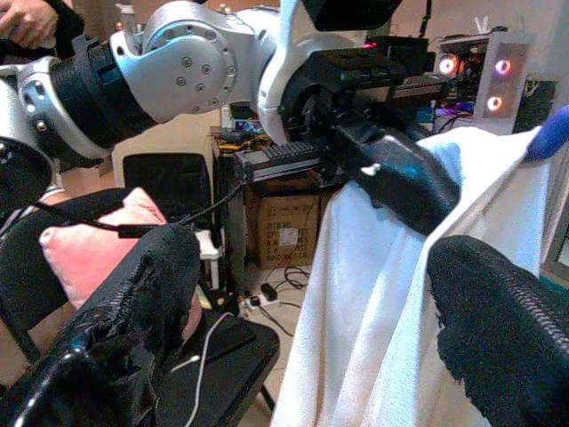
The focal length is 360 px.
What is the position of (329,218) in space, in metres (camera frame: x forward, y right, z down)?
(0.173, 0.023, 0.004)

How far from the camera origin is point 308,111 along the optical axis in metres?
0.18

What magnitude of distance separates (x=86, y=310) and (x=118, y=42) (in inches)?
7.73

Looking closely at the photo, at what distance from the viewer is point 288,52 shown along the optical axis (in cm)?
17.6

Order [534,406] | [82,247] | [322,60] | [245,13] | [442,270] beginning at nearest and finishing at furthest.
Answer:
[534,406]
[442,270]
[322,60]
[245,13]
[82,247]

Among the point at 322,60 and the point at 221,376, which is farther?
the point at 221,376

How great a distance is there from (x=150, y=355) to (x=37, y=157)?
0.684 ft

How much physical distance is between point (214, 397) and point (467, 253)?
2.742ft

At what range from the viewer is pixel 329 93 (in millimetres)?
158

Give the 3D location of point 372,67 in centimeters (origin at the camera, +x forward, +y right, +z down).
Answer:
(15.9, 4.1, -6.4)

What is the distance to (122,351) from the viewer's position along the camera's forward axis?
61 mm

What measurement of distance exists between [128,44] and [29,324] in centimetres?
69.4

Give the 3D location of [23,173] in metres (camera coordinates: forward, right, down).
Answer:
(0.218, -0.158, -0.023)

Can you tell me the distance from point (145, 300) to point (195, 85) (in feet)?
0.57

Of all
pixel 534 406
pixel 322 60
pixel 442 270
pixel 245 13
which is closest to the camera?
pixel 534 406

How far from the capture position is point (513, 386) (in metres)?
0.07

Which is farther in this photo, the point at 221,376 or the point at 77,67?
the point at 221,376

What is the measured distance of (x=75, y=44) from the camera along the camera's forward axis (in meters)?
0.22

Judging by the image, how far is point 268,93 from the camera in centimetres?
19.1

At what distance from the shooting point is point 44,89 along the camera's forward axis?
21.3 centimetres

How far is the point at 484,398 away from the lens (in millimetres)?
78

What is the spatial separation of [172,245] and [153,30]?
0.16m

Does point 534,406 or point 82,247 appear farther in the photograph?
point 82,247
